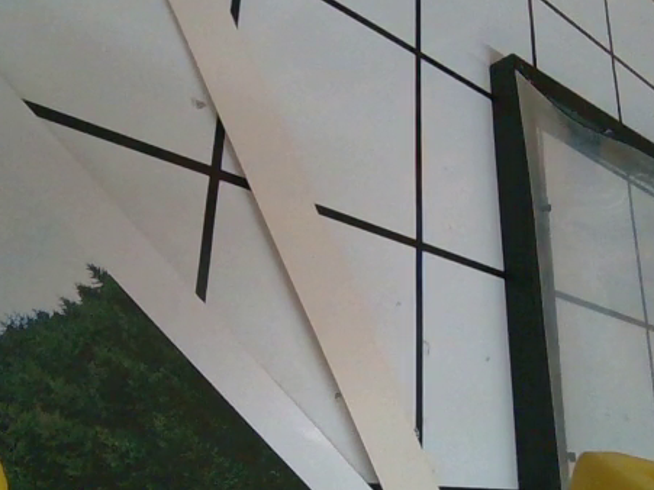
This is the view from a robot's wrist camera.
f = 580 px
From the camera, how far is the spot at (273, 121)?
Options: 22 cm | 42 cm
22 cm
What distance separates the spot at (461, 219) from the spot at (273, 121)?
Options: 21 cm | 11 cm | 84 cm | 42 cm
11 cm
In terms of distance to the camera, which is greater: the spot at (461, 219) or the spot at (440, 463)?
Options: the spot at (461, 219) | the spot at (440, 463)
the spot at (461, 219)
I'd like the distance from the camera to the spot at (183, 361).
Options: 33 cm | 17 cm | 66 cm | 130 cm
17 cm
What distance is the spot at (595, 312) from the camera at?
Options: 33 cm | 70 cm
33 cm
